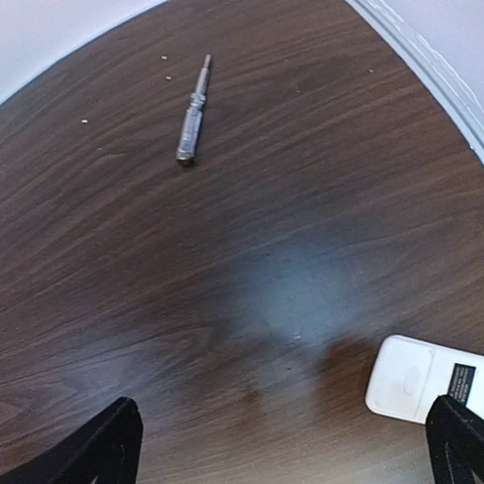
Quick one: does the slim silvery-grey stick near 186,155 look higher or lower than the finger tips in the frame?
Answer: Higher
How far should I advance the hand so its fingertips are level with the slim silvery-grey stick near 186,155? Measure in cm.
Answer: Roughly 22.1 cm
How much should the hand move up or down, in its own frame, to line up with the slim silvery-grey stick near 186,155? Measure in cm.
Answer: 4.1 cm up
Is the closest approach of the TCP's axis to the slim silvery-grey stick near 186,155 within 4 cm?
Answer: No
